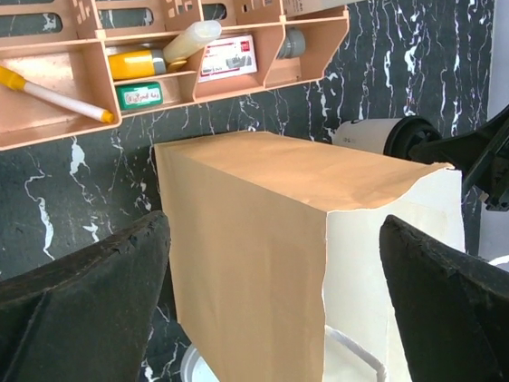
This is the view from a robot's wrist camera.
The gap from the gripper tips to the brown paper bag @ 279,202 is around 6.6cm.
